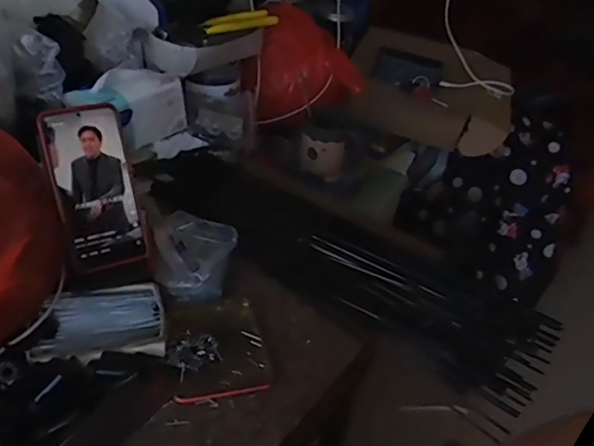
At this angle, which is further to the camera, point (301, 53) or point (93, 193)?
point (301, 53)

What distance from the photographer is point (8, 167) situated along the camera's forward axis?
559 mm

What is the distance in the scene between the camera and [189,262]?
25.90 inches

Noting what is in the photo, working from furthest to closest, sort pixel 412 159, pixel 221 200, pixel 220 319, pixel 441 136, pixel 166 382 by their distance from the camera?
pixel 412 159 > pixel 441 136 > pixel 221 200 > pixel 220 319 > pixel 166 382

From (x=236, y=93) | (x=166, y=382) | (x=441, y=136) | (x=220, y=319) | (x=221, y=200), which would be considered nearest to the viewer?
(x=166, y=382)

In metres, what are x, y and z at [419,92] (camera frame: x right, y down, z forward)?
(0.239, -0.254, 1.113)

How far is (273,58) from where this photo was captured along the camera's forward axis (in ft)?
3.397

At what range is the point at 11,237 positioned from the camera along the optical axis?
50.3cm

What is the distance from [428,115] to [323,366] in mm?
658

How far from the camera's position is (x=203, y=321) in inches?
24.56

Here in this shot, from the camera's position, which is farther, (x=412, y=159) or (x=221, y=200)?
(x=412, y=159)

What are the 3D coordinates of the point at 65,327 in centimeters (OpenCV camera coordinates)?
(-22.9, 10.3, 56.7)

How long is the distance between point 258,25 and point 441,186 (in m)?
0.671

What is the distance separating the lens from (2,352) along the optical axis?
51.0cm

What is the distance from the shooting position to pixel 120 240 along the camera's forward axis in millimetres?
601

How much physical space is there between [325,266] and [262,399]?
20.0cm

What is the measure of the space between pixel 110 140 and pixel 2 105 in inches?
9.70

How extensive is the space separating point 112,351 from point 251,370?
5.47 inches

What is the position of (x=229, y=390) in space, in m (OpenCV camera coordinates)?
(-0.066, 0.165, 0.562)

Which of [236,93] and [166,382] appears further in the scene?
[236,93]

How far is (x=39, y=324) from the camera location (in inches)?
21.87

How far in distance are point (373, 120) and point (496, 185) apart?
444mm

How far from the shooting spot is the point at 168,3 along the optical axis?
100.6 centimetres
